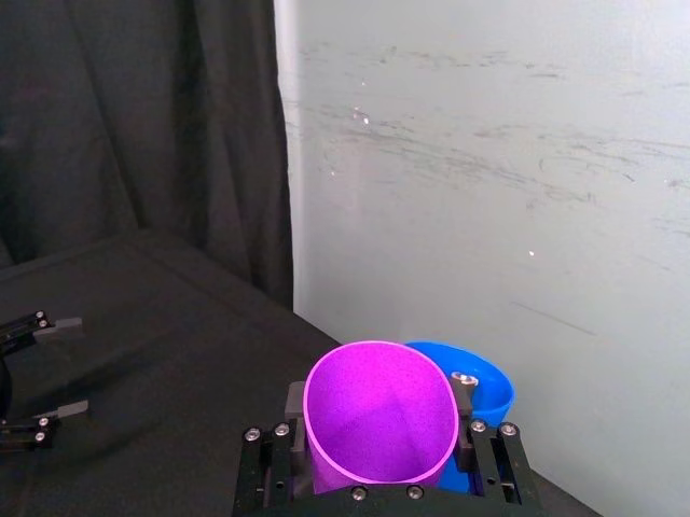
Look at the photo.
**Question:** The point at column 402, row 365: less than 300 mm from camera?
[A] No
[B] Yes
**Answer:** [B] Yes

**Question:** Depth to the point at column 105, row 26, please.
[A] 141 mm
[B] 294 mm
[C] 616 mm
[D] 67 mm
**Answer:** [C] 616 mm

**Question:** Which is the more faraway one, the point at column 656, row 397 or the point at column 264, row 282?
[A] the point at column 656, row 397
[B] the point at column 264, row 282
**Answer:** [B] the point at column 264, row 282

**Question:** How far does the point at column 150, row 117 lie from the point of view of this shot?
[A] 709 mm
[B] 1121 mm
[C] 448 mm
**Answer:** [A] 709 mm

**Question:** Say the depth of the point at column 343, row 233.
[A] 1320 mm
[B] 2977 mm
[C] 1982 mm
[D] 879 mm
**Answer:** [D] 879 mm

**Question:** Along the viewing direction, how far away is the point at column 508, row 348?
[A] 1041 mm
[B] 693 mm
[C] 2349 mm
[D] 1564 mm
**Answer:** [B] 693 mm

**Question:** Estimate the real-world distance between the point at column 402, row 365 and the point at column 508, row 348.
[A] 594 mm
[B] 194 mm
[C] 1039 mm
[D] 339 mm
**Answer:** [A] 594 mm

